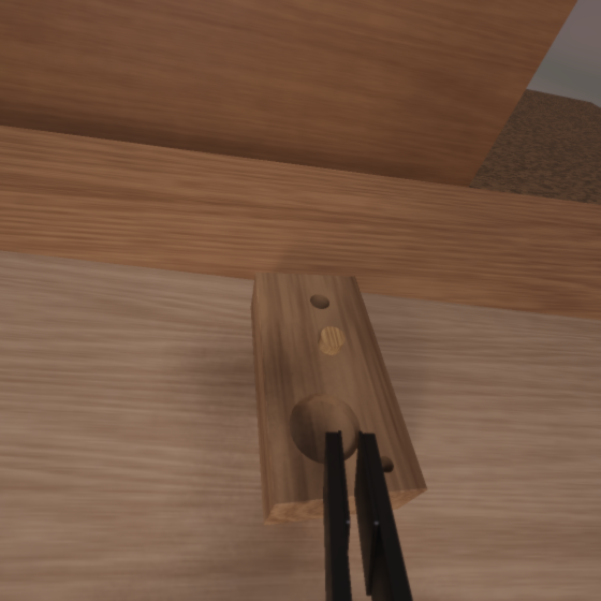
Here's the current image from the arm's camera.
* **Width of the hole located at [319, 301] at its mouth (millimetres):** 10mm
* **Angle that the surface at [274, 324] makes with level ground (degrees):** 0°
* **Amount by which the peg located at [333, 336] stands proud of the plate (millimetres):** 6mm
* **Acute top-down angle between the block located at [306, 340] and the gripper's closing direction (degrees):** 80°
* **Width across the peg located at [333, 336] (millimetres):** 11mm
